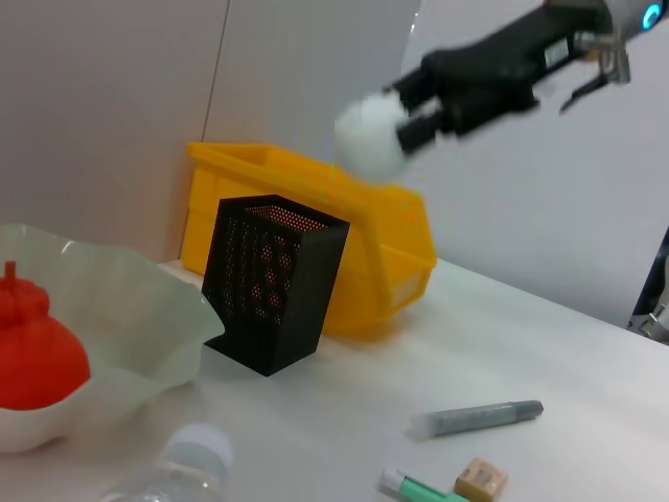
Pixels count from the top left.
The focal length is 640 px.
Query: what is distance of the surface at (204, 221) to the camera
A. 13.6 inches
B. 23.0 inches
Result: B
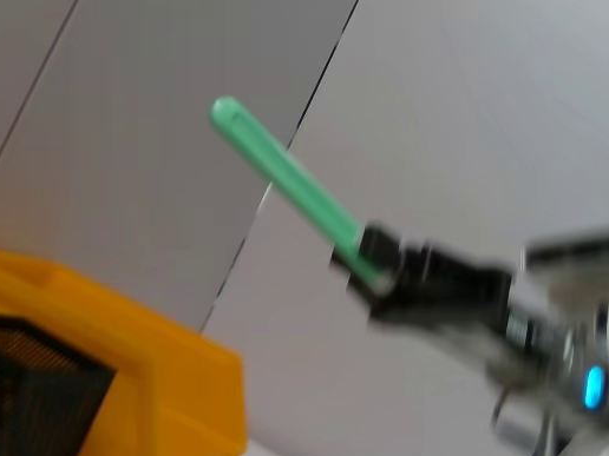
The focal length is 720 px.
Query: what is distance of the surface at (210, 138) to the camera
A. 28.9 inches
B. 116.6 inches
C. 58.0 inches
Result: A
